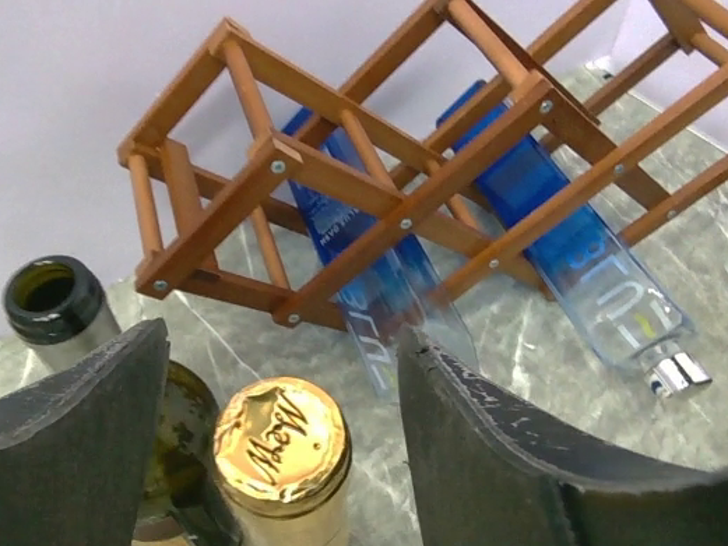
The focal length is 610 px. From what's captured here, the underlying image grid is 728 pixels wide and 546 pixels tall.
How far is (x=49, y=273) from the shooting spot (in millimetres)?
179

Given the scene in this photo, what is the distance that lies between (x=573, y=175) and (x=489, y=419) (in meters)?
0.59

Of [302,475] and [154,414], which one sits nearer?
[302,475]

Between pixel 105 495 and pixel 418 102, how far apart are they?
564 mm

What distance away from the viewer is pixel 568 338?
1.701 ft

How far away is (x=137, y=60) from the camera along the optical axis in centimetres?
41.8

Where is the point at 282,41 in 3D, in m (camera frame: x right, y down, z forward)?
(-0.066, -0.188, 0.481)

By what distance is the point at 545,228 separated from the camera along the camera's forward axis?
1.448 ft

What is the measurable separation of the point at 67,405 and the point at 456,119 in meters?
0.46

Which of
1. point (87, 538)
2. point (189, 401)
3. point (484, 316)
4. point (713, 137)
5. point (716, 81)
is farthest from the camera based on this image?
point (713, 137)

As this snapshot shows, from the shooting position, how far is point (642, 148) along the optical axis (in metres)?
0.41

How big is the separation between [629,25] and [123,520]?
0.82 meters

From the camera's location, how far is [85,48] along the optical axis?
15.37 inches

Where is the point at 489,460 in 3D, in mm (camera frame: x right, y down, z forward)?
(16, 24, 80)

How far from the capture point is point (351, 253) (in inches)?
15.37

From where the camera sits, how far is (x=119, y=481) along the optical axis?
0.11 m

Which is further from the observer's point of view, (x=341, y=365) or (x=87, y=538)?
(x=341, y=365)

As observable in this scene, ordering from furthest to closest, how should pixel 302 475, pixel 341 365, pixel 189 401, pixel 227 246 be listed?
pixel 227 246, pixel 341 365, pixel 189 401, pixel 302 475

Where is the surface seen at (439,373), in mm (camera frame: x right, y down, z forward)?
(13, 18, 110)

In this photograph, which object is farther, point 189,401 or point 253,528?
point 189,401

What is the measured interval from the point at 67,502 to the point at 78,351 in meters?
0.11

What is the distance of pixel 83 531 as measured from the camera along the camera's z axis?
9.1 centimetres

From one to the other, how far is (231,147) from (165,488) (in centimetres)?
33.4
